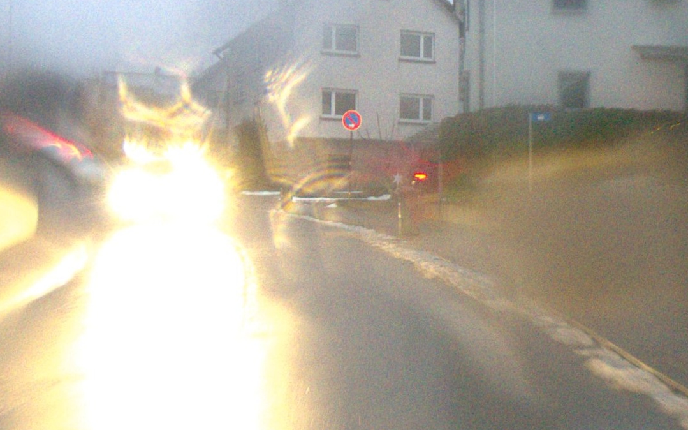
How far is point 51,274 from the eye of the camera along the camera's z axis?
14.9 meters

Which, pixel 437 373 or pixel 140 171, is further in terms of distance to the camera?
pixel 140 171

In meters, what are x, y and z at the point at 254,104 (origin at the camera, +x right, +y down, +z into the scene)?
(-4.72, -5.59, 54.84)

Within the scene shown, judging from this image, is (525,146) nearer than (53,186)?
Yes

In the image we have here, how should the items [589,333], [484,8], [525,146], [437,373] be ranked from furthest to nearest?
[484,8] → [525,146] → [589,333] → [437,373]

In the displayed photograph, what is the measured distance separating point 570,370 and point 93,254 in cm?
1146

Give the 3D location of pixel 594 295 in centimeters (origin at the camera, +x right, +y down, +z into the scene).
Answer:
(276, 84, 1123)

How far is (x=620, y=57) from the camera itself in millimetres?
25812

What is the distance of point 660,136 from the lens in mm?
20588

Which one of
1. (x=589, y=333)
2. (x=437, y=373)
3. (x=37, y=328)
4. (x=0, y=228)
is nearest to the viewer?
(x=437, y=373)

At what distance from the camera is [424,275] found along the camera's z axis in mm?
13948

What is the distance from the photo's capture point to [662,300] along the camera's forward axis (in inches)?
418

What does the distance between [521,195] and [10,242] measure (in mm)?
9846

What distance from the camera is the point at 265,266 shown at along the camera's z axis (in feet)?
50.8

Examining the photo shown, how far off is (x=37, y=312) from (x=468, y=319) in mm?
4631

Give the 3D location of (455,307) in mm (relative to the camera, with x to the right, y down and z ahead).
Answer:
(1225, 962, 11298)

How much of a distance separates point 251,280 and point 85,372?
6.17 metres

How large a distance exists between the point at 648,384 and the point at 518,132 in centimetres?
1387

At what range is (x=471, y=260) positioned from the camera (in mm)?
15713

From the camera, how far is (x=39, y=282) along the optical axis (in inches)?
542

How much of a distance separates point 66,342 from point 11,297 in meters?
3.62

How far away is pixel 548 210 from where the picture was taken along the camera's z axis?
20.9m

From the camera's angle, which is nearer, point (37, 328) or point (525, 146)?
point (37, 328)
